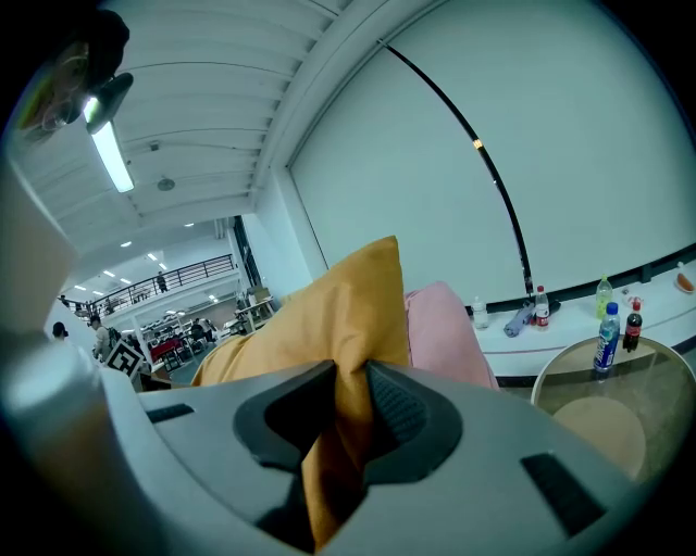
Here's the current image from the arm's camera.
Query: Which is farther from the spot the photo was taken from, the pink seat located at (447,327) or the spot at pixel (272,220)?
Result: The spot at pixel (272,220), by depth.
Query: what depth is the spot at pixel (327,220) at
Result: Roughly 167.1 centimetres from the viewpoint.
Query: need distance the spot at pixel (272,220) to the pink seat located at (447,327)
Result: It comes to 248.8 centimetres.
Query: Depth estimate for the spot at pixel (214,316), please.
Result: Around 504.3 centimetres.
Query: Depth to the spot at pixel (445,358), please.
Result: 27.2 centimetres from the camera.
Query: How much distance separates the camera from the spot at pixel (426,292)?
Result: Around 39.7 centimetres.
